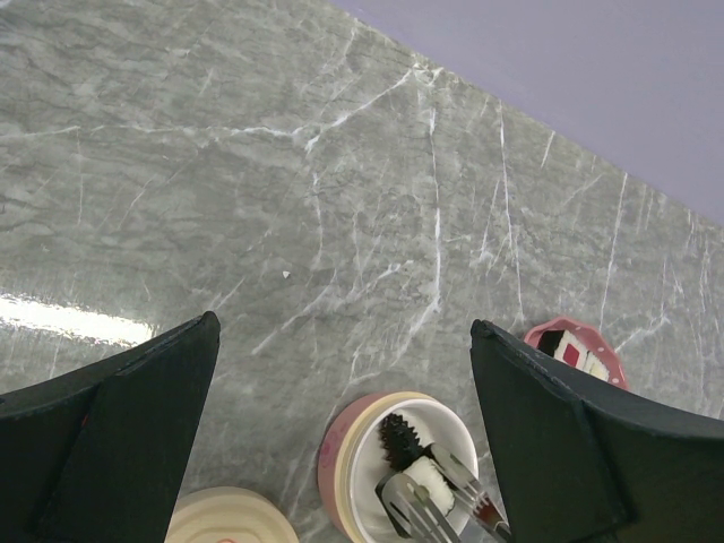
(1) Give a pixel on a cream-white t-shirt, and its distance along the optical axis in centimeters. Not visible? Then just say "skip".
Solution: skip
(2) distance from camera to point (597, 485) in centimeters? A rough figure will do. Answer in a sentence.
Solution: Point (597, 485) has a depth from the camera of 7 cm.
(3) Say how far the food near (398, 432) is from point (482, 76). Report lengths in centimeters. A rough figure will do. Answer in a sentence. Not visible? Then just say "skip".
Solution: Going straight from the food near (398, 432) to point (482, 76) covers 39 cm.
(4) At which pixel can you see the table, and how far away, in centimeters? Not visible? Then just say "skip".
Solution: (226, 170), 34 cm
